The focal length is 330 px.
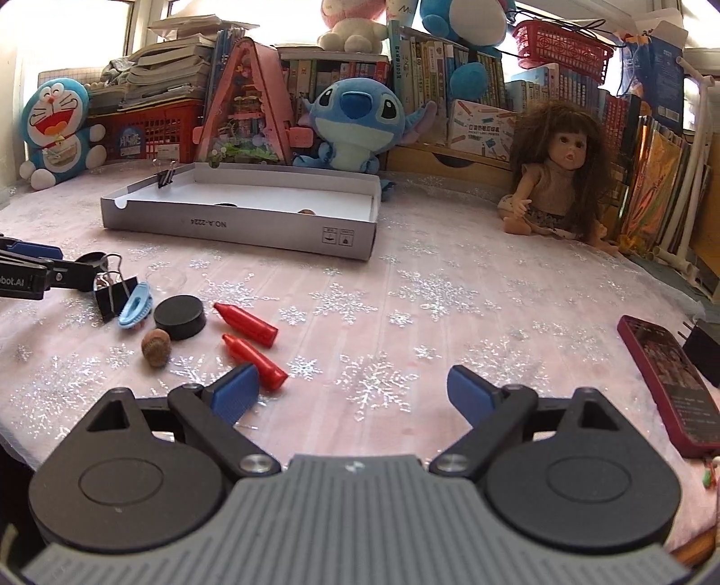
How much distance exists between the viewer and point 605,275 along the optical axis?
1.168ft

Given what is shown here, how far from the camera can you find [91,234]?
11.23 inches

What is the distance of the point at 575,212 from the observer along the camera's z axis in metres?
0.451

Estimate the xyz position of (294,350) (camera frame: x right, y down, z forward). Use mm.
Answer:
(-35, 37, 190)

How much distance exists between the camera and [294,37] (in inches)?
25.05

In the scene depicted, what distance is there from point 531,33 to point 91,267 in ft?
2.578

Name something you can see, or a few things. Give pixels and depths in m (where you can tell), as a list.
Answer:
- red phone [671, 383]
- black puck [180, 316]: 0.182 m
- doll [558, 180]: 0.450 m
- hazelnut [155, 347]: 0.153 m

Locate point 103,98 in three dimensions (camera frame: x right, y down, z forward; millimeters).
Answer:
(-570, -424, 507)

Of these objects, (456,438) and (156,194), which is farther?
(156,194)

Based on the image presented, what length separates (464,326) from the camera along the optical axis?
9.05 inches

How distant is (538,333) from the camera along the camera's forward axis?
23.0cm

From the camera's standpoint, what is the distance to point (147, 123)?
0.567 metres

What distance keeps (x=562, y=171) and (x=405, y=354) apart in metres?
0.453

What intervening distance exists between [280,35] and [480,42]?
1.541 feet

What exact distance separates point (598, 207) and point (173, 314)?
1.903ft

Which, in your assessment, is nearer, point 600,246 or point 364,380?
point 364,380

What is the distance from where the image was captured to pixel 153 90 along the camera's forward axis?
0.519 meters

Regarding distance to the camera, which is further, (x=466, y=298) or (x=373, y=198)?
(x=373, y=198)
